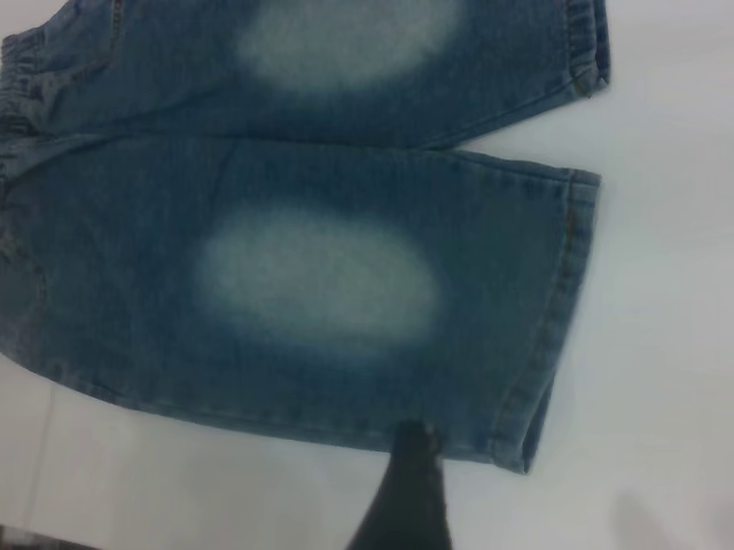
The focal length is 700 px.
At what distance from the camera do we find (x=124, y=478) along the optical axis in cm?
48.0

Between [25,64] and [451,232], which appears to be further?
[25,64]

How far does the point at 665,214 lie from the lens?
0.417 meters

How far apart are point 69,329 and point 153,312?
7.1 cm

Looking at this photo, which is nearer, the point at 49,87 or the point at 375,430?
the point at 375,430

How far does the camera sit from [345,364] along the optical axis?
1.501ft

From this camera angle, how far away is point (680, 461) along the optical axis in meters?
0.378

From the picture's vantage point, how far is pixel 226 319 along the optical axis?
1.624 feet

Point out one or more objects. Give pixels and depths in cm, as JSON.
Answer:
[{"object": "pants", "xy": [321, 229], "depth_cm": 49.3}]

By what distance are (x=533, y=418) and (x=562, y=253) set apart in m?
0.103

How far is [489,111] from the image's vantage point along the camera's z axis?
485 mm

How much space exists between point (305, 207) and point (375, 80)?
0.369ft

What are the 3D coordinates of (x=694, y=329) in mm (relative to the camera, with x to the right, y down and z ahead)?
(187, 27, 394)

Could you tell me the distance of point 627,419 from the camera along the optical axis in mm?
393

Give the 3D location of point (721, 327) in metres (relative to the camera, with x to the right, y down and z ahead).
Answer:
(0.200, 0.026, 0.390)

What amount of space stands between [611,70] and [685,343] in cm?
18.5

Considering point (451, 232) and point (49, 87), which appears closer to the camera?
point (451, 232)

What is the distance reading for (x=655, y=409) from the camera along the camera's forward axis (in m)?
0.390
